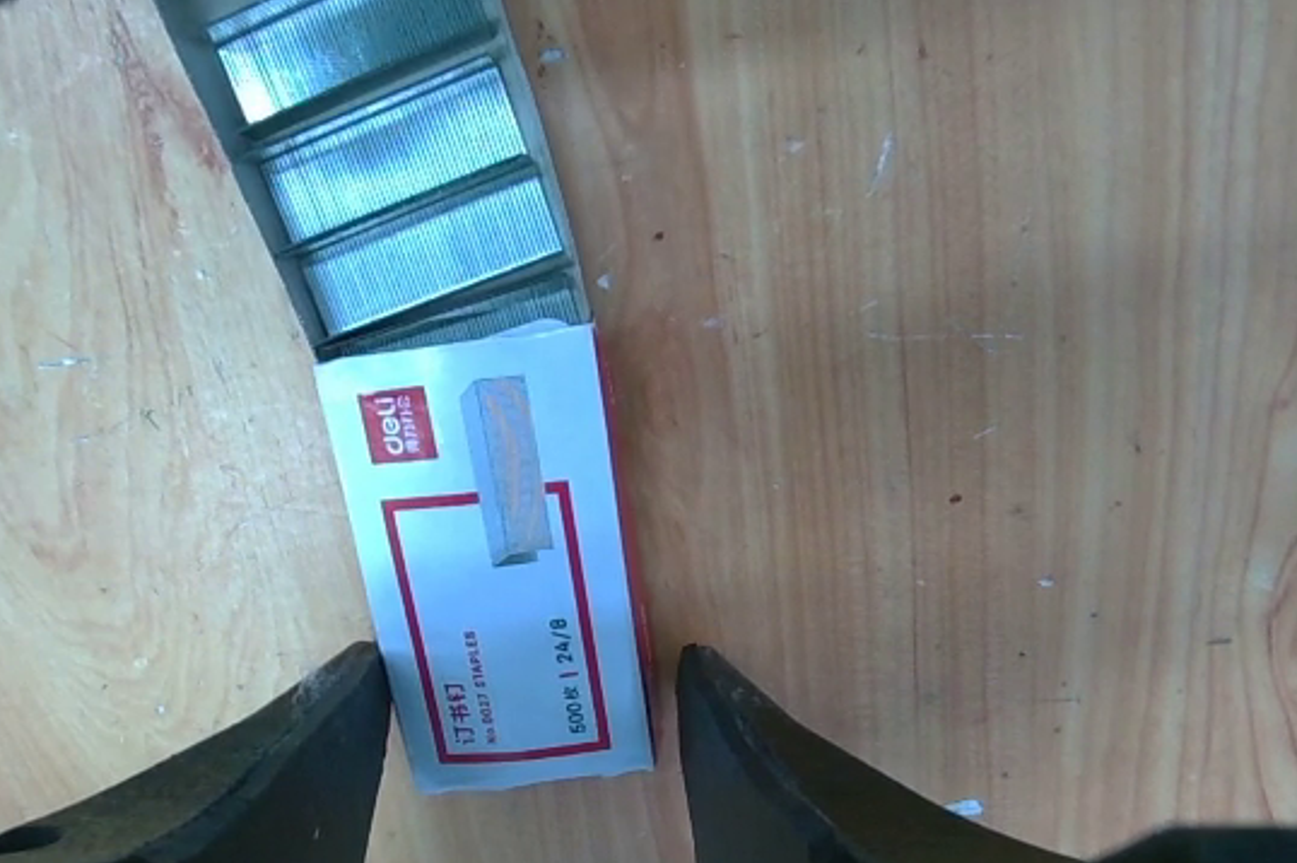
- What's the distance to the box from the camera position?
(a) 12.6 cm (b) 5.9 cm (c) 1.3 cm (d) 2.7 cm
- a
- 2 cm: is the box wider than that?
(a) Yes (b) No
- a
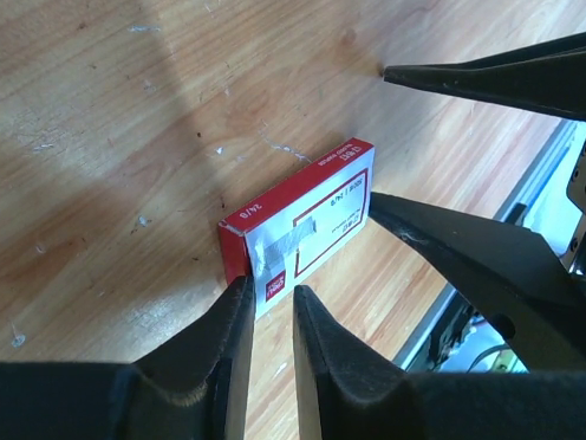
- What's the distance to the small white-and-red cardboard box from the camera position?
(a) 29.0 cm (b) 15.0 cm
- b
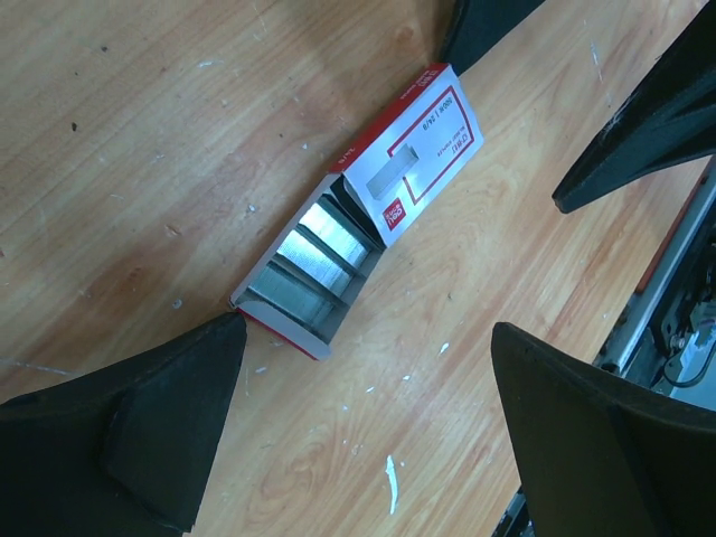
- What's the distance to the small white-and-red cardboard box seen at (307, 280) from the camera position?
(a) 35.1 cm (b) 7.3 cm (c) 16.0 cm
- c
